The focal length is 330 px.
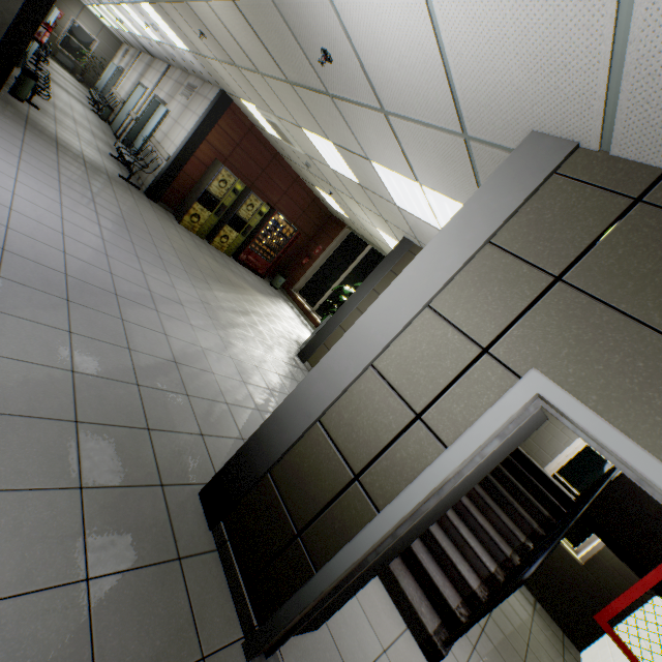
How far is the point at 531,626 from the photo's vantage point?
480 centimetres

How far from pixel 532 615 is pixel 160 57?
18.3 m

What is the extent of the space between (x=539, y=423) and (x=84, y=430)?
9.42 feet

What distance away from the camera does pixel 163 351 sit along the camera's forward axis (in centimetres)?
361

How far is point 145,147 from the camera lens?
10188 mm

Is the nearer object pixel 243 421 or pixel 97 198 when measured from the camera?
pixel 243 421

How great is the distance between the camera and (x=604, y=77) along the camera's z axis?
1.44 m

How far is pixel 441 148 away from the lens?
2.90 metres

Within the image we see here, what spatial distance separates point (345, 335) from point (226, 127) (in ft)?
29.0

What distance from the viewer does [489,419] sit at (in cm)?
157

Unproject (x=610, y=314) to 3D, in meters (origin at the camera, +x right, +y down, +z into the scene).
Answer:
(1.27, -0.07, 1.50)

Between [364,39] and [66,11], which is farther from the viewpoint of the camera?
[66,11]

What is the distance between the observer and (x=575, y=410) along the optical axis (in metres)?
1.41

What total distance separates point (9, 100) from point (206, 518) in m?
9.31

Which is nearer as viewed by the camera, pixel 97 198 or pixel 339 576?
pixel 339 576

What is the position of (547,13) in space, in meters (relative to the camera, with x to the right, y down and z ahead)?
(0.92, -1.35, 1.41)

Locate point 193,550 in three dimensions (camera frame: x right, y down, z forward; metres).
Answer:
(-0.87, 1.39, 2.09)

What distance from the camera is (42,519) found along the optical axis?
166 centimetres

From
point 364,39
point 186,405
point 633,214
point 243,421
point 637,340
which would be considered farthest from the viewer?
point 243,421

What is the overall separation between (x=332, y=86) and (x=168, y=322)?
330 cm

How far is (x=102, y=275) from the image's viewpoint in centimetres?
394

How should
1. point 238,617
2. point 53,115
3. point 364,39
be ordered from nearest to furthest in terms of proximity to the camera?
1. point 238,617
2. point 364,39
3. point 53,115

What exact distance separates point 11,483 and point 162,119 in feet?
36.1
